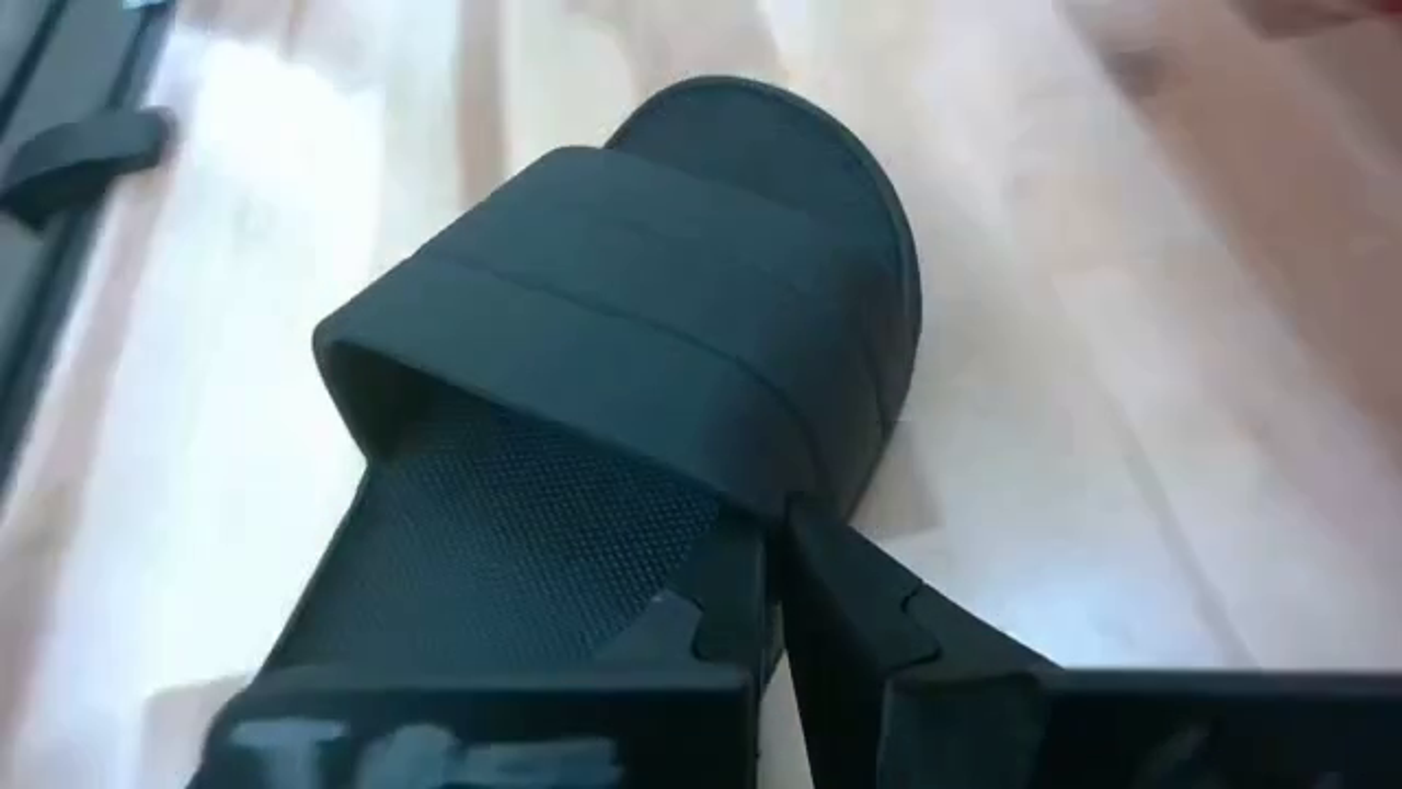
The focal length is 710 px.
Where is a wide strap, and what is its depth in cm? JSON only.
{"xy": [640, 305], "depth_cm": 11.4}
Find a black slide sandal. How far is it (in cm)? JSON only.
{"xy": [616, 373], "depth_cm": 10.7}
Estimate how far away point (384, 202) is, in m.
0.215
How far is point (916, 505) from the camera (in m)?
0.146
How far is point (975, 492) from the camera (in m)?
0.145
